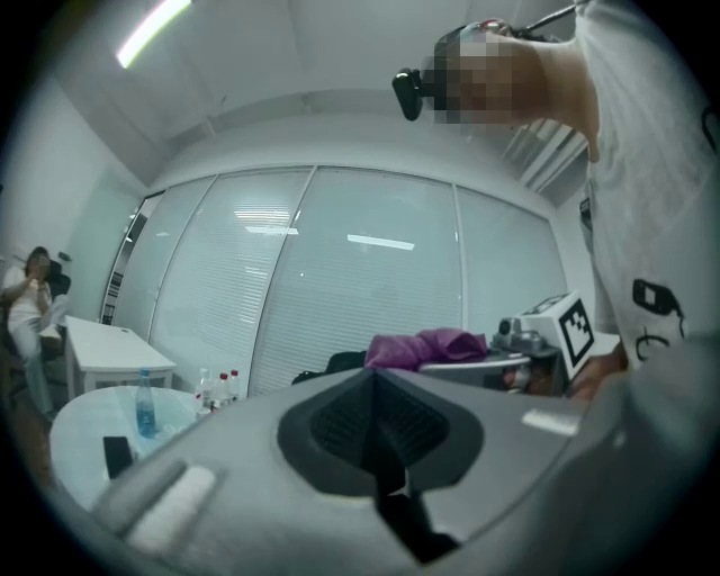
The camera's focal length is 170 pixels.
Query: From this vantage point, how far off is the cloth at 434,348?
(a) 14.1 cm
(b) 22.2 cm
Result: a
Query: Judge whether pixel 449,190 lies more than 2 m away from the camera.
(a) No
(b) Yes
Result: a
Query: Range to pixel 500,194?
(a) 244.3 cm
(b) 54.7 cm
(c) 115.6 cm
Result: c
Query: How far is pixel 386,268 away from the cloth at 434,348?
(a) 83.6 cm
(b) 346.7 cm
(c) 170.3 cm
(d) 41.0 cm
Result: a
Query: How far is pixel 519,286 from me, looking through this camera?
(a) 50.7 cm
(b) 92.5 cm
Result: b
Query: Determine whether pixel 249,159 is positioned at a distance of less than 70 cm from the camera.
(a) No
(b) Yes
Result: a
